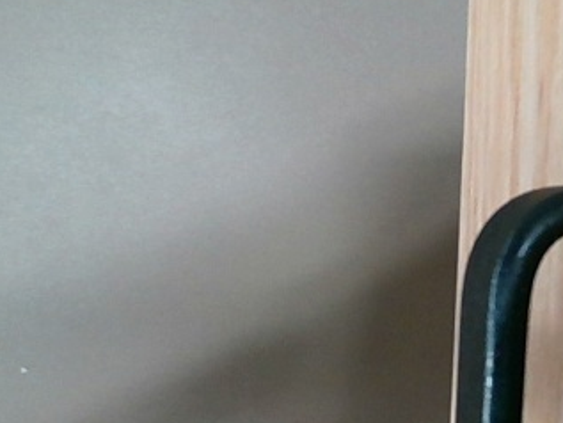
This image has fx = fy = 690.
- Pixel (109,397) — depth, in millimeters?
- 350 mm
- Find the depth of pixel (409,388). Use millimeters.
- 372 mm
- i need the depth for pixel (135,159)
Use millimeters.
- 348 mm
- Estimate the distance from the camera to pixel (359,320). Use millimeters.
- 367 mm
- How much distance separates the camera from pixel (352,237), in millimeters?
- 364 mm
- Report the depth value at pixel (295,6). Use millimeters.
- 356 mm
- Depth reading at pixel (208,171), in millimeters?
- 353 mm
- I need the actual distance from pixel (135,159) to pixel (352,237), not the on-screen one. Use millimeters.
- 117 mm
